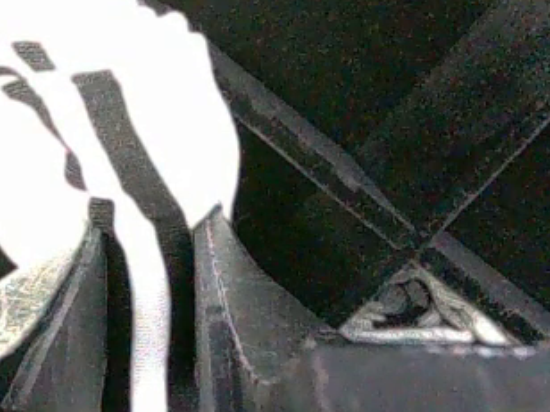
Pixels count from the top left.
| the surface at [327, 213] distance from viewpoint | 16.2 cm |
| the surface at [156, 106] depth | 11.6 cm |
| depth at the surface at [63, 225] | 12.4 cm |
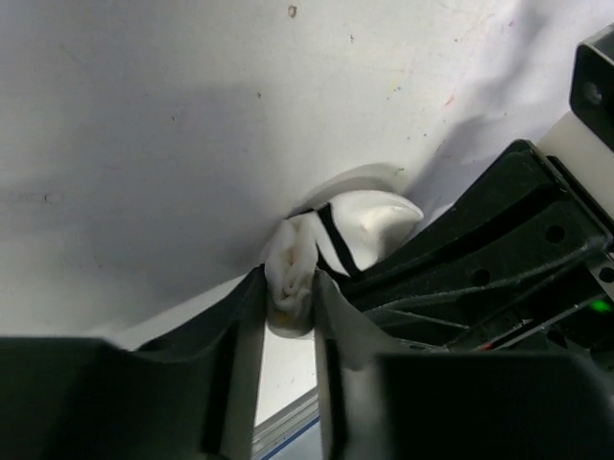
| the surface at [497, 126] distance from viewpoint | 22.7 cm |
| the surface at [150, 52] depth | 8.1 cm |
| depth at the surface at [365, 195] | 16.5 cm |
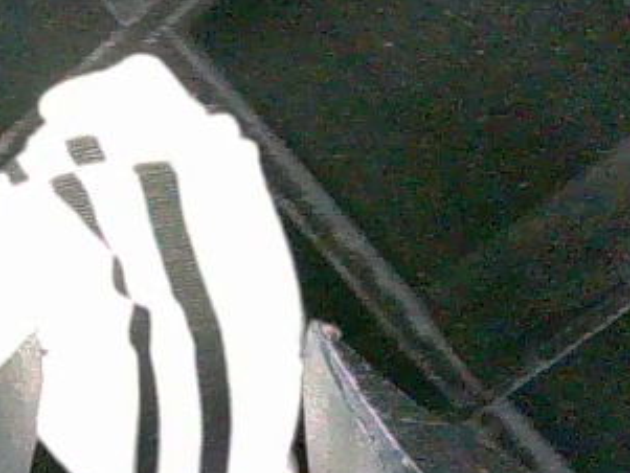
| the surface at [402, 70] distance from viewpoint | 18.2 cm |
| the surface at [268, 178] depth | 13.7 cm |
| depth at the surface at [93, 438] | 14.3 cm |
